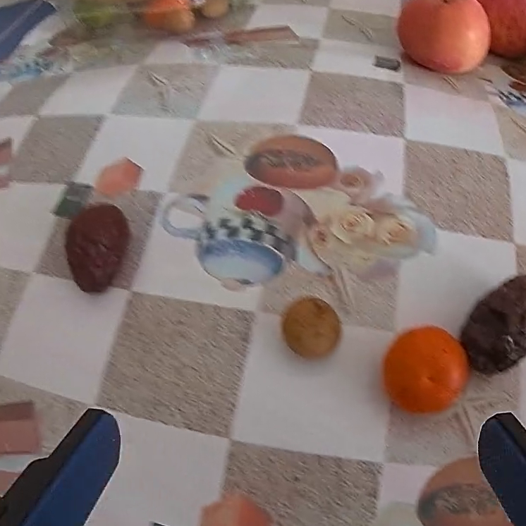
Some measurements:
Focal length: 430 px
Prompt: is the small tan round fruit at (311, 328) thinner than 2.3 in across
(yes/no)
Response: Yes.

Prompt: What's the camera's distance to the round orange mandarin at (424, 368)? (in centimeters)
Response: 16.5 cm.

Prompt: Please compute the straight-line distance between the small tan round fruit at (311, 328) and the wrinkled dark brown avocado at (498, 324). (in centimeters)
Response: 8.0 cm.

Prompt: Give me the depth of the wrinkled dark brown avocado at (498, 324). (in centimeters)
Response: 16.9 cm.

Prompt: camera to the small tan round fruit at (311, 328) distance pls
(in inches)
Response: 7.1 in.

